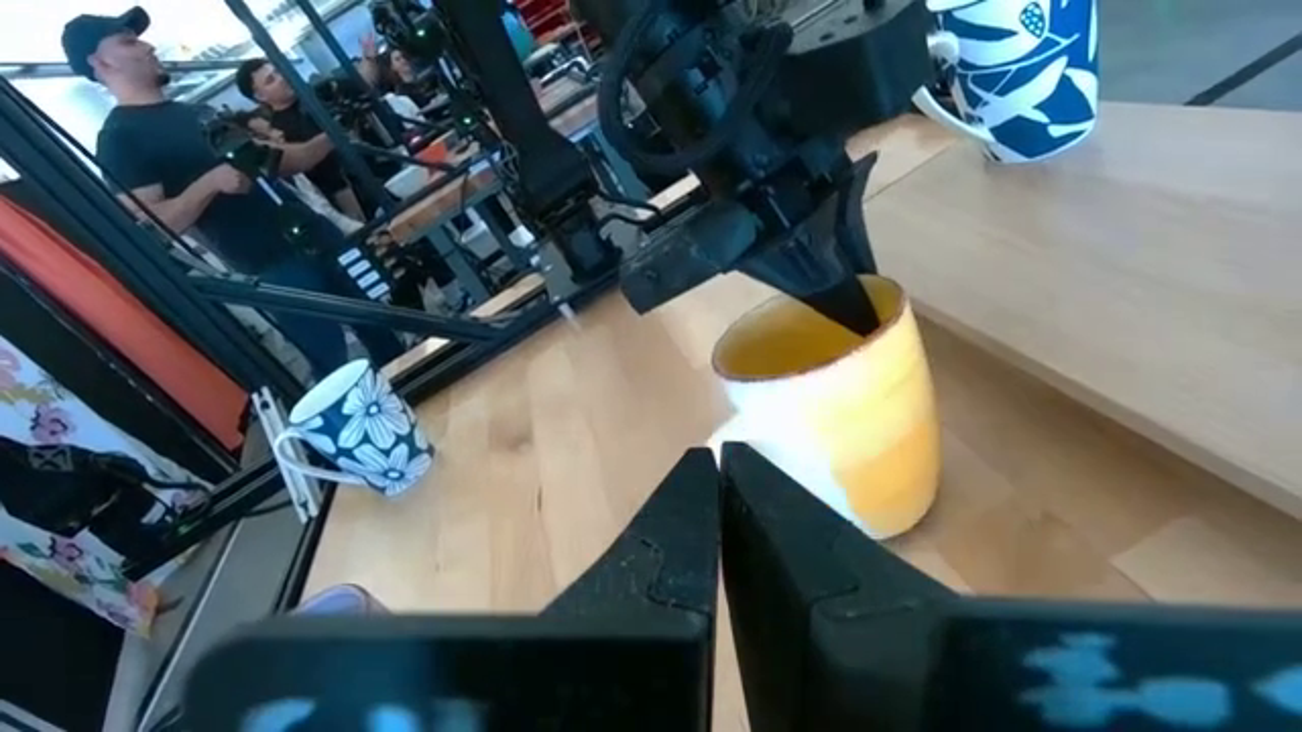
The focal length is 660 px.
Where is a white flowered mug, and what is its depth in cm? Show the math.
Position in the image: (350, 417)
Endpoints: (306, 394), (403, 491)
Apparent size = sqrt((403 - 306)**2 + (491 - 394)**2) = 137 px
Physical size ~ 11.7 cm
Depth = focal length * physical size / apparent size = 660 * 11.7 / 137 = 56.4 cm
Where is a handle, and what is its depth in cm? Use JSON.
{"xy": [291, 434], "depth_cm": 55.5}
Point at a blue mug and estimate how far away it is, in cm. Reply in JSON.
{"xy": [1024, 62], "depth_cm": 38.1}
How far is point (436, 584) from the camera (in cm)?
46.3
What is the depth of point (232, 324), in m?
0.67
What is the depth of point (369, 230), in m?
2.12
